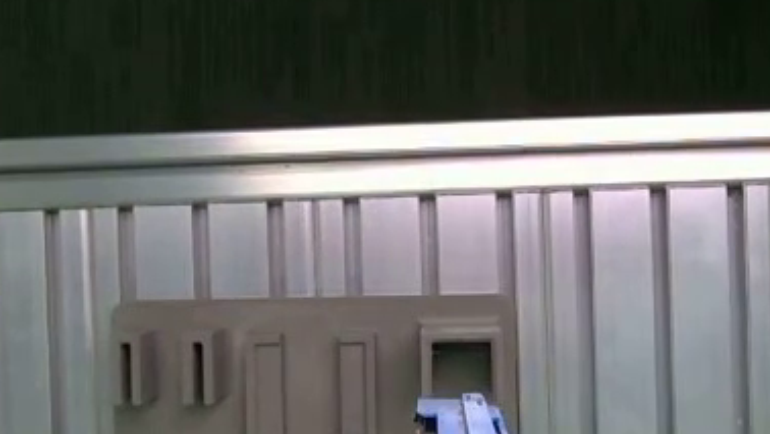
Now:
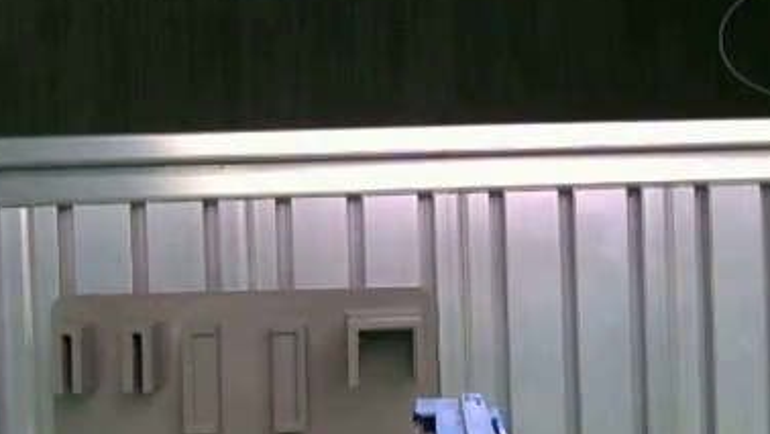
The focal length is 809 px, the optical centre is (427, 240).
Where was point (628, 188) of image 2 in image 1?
[728, 186]
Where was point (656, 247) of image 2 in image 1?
[760, 251]
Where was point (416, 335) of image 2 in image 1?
[494, 347]
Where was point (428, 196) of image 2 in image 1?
[507, 196]
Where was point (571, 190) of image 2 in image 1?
[664, 188]
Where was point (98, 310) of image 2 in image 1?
[158, 317]
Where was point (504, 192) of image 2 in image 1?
[589, 191]
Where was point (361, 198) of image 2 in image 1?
[434, 198]
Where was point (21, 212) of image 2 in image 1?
[81, 214]
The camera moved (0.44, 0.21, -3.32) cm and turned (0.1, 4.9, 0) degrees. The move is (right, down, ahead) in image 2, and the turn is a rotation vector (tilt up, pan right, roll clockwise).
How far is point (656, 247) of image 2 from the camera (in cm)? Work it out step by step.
Match in image 1: (760, 251)
Lens distortion: small
Corrected for the turn = (760, 251) rotated by (-0.1, -4.9, 0) degrees = (682, 252)
Disparity in x = 682 - 656 = 26 px
Pixels from centre = 682 - 427 = 255 px
Depth = (focal length * move right - pixels from centre * move ahead) / disparity = (809 * 0.44 - 255 * (-3.32)) / 26 = (355.96 - (-846.6)) / 26 = 1202.56 / 26 = 46.3 cm
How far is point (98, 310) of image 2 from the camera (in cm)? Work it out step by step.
Match in image 1: (158, 317)
Lens distortion: small
Corrected for the turn = (158, 317) rotated by (-0.1, -4.9, 0) degrees = (79, 321)
Disparity in x = 79 - 98 = -19 px
Pixels from centre = 79 - 427 = -348 px
Depth = (focal length * move right - pixels from centre * move ahead) / disparity = (809 * 0.44 - (-348) * (-3.32)) / (-19) = (355.96 - 1155.36) / (-19) = -799.4 / (-19) = 42.1 cm
